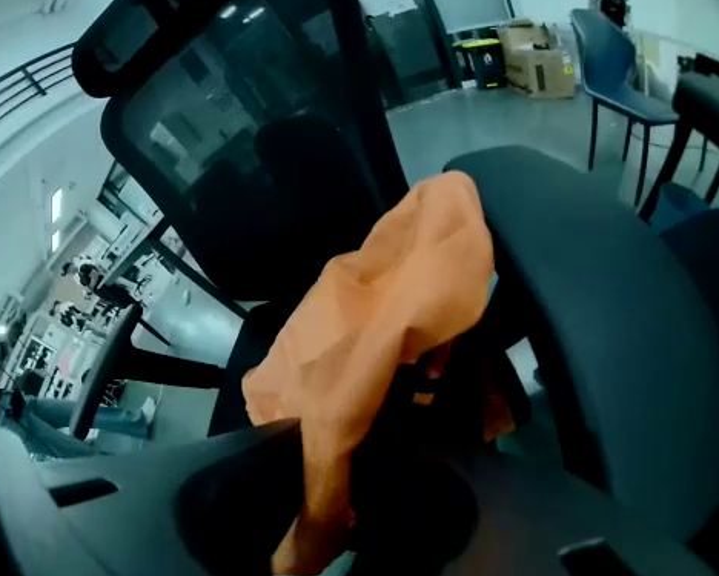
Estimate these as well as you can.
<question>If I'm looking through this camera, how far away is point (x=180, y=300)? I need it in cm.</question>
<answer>~205 cm</answer>
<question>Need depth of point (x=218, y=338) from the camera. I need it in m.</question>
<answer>~1.41 m</answer>
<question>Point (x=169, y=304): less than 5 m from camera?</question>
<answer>yes</answer>
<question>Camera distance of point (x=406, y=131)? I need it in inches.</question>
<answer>~91 in</answer>
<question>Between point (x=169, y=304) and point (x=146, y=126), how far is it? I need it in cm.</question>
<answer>~265 cm</answer>
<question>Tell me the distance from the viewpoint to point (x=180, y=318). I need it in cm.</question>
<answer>~181 cm</answer>
